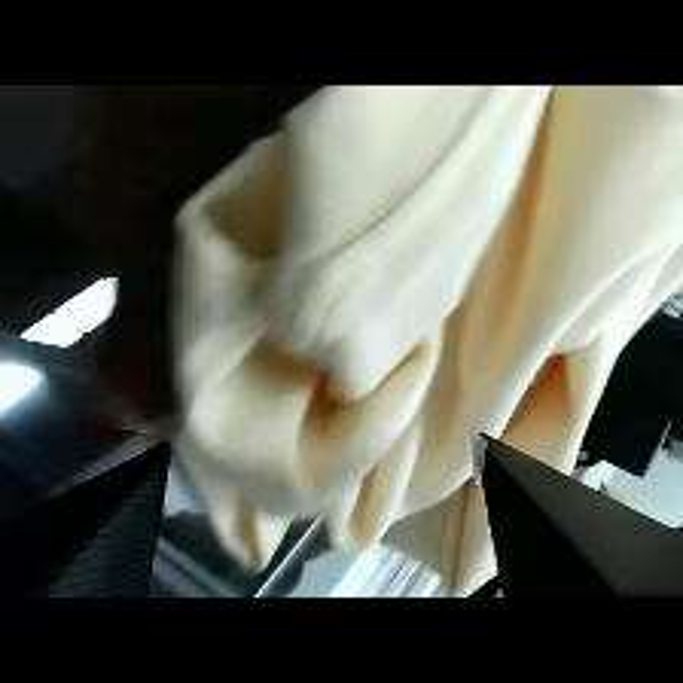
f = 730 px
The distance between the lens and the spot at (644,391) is 57 cm.
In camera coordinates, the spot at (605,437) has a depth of 61 cm.
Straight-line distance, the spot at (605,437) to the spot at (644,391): 6 cm.
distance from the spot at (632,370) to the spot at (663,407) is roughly 4 cm
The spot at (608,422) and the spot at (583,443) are 4 cm apart.
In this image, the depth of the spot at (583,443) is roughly 63 cm.
